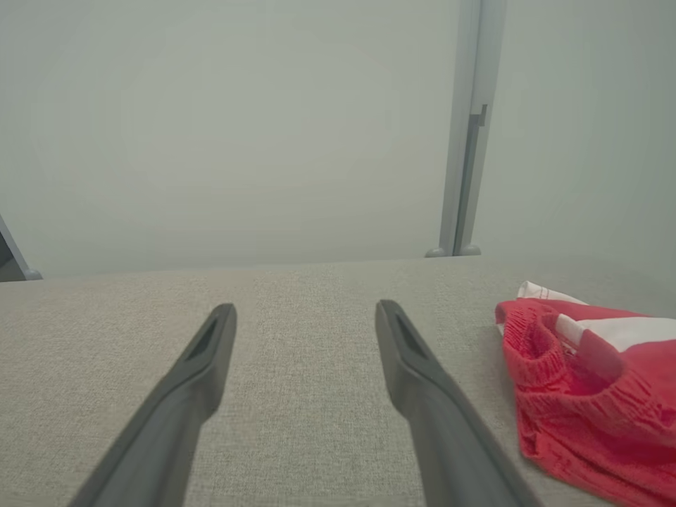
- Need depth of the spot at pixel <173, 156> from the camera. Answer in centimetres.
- 61.8 centimetres from the camera.
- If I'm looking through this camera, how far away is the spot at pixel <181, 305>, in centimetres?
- About 34.4 centimetres.
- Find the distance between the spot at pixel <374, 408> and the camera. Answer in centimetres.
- The spot at pixel <374, 408> sits about 22.7 centimetres away.
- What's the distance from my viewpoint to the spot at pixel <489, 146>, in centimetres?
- Estimated at 63.5 centimetres.
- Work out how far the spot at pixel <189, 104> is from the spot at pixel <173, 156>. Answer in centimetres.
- Looks like 10.0 centimetres.
